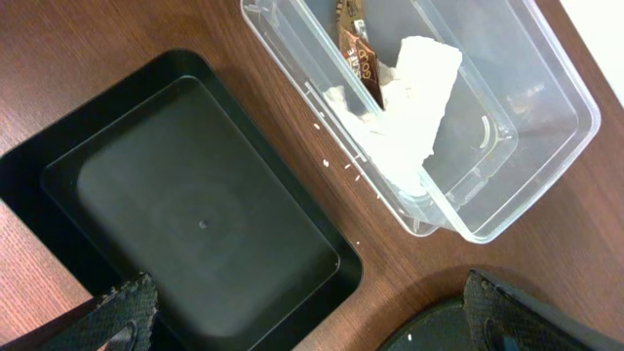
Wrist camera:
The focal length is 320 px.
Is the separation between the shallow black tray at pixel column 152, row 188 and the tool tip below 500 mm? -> Yes.
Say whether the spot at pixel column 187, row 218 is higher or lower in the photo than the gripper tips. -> Higher.
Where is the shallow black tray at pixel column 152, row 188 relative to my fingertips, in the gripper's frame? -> Left: 151 mm, down: 69 mm, forward: 191 mm.
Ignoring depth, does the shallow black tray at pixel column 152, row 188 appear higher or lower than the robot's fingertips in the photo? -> Higher.
